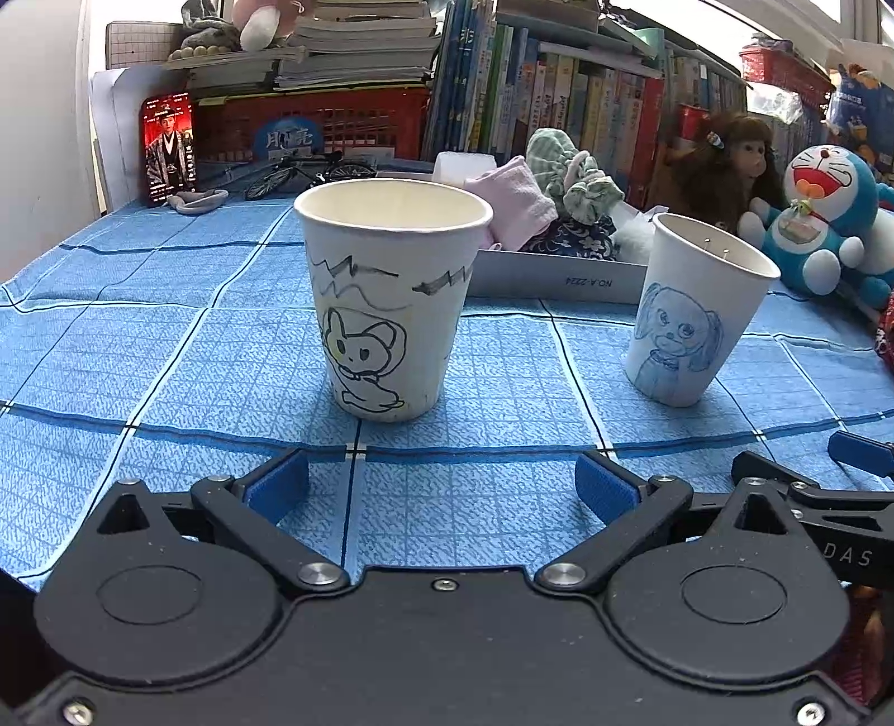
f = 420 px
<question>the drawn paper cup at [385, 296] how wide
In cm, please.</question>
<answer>6 centimetres</answer>
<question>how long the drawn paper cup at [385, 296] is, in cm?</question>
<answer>11 centimetres</answer>
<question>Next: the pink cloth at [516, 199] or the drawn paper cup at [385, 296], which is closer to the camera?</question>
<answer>The drawn paper cup</answer>
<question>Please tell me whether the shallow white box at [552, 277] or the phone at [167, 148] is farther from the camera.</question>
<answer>The phone</answer>
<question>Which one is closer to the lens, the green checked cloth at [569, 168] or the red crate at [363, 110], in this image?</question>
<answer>The green checked cloth</answer>
